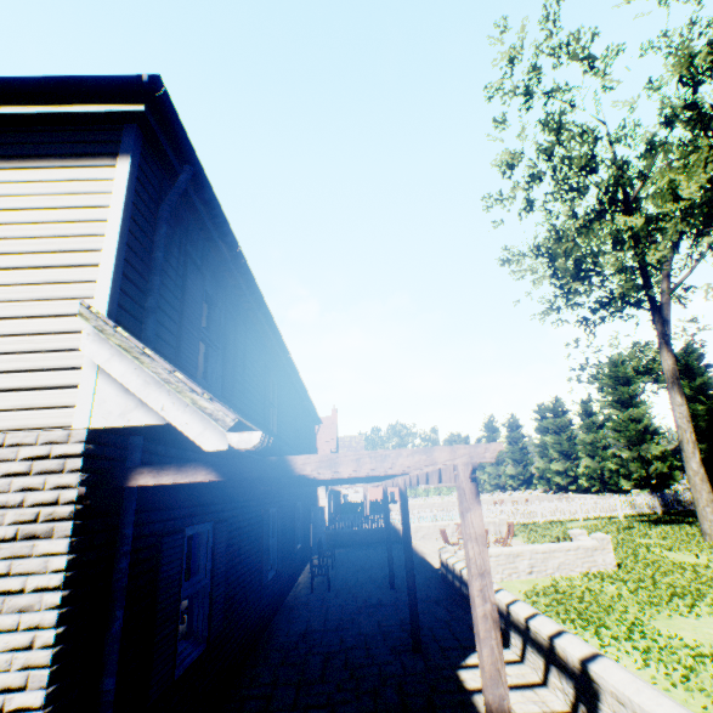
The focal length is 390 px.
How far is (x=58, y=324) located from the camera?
139 inches

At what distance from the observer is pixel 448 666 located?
6.35 m

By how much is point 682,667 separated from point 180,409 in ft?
29.1

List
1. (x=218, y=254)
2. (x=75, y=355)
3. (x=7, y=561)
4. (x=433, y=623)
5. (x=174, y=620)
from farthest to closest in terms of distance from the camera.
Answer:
(x=433, y=623)
(x=218, y=254)
(x=174, y=620)
(x=75, y=355)
(x=7, y=561)

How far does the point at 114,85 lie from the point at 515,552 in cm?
1390

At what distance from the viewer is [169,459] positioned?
4605 mm

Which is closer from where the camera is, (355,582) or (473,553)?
(473,553)

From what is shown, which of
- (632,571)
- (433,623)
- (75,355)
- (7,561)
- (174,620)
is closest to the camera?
(7,561)

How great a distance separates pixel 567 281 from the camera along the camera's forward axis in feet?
52.8

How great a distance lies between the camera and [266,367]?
10.2 m

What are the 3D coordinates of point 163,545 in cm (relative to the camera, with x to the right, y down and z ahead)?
(-210, 207, 428)

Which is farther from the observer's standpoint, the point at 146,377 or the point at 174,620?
the point at 174,620

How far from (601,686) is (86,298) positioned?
263 inches

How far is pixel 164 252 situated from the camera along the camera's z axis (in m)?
4.79

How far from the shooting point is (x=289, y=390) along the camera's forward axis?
14.1 metres

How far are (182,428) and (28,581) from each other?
1.47 metres

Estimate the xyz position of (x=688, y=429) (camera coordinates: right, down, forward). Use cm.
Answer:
(1399, 309, 1595)

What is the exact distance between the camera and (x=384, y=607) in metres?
9.71

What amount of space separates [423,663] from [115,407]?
656 cm

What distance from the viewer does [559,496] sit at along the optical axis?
41126 millimetres

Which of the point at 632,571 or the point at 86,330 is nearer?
the point at 86,330

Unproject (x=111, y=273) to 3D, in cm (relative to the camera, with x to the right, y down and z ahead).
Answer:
(-227, -76, 367)

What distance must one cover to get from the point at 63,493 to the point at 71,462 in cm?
24
